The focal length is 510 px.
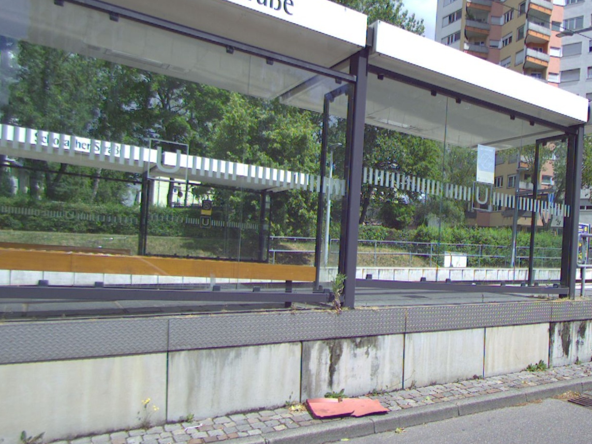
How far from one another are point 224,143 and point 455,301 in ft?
66.7

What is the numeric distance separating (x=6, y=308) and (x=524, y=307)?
17.8ft

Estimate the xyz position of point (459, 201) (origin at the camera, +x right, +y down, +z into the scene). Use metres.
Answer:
(16.05, -1.98, 48.98)

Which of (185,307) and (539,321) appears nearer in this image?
(185,307)

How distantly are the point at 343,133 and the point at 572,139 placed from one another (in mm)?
3689

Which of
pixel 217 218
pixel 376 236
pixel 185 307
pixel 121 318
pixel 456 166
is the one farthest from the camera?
pixel 456 166

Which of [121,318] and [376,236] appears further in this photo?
[376,236]

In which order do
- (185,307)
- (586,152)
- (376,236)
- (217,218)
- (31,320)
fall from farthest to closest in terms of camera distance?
(586,152), (376,236), (217,218), (185,307), (31,320)

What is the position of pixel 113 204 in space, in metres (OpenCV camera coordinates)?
(-9.23, -0.80, 27.22)

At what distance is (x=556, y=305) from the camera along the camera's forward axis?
6.31m

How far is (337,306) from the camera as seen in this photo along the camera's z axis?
482cm

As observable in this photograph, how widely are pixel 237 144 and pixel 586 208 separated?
44.3m

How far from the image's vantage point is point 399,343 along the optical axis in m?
5.17

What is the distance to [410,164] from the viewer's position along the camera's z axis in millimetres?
35549

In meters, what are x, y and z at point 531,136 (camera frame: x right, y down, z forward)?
(3.72, -1.30, 7.84)

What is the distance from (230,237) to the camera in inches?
1062

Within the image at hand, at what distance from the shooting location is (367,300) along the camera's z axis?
17.3 ft

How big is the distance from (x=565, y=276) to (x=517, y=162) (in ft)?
170

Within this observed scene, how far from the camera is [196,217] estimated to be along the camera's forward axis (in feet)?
96.3

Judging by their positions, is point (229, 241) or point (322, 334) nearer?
point (322, 334)

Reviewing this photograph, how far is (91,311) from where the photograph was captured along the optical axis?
4159mm

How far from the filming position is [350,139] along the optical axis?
5050mm

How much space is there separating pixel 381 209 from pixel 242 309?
41.4 m
